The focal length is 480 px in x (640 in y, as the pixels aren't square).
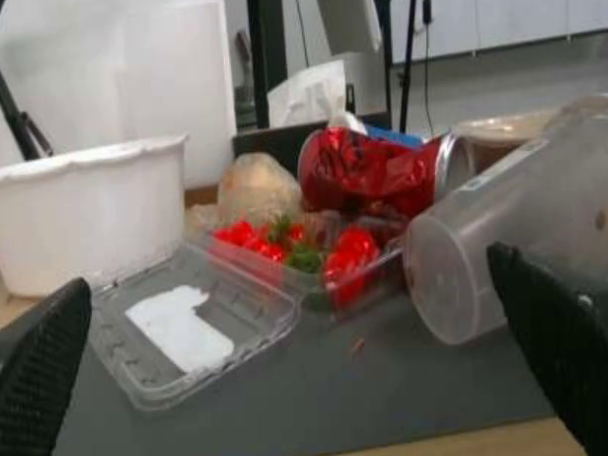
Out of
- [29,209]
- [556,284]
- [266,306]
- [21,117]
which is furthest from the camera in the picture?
[21,117]

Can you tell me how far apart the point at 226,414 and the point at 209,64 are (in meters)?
0.57

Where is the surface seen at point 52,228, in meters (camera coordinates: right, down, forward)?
(-0.220, 0.000, 0.401)

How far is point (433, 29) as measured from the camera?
102.62 inches

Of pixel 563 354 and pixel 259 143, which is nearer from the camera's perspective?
pixel 563 354

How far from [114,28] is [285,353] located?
62.2 centimetres

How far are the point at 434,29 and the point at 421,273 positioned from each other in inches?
99.46

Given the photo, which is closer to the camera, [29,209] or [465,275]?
[465,275]

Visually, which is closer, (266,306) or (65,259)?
(266,306)

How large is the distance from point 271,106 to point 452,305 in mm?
532

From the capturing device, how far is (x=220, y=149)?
0.77 meters

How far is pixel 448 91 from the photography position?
3001 mm

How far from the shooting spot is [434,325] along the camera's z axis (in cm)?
28.7

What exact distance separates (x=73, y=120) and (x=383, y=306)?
63.3cm

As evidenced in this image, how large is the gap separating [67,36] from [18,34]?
0.08 metres

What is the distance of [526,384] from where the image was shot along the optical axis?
0.787 ft

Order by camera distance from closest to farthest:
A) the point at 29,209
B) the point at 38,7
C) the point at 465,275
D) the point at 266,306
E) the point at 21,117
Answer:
the point at 465,275 < the point at 266,306 < the point at 29,209 < the point at 21,117 < the point at 38,7

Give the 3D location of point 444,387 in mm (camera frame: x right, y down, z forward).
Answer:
(67, 58, 243)

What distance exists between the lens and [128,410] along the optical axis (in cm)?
24.7

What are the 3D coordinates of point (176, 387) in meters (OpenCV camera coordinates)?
(-0.066, 0.062, 0.243)

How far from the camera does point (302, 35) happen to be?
2676 mm

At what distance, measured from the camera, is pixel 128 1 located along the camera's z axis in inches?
29.35

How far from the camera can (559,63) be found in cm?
303.9
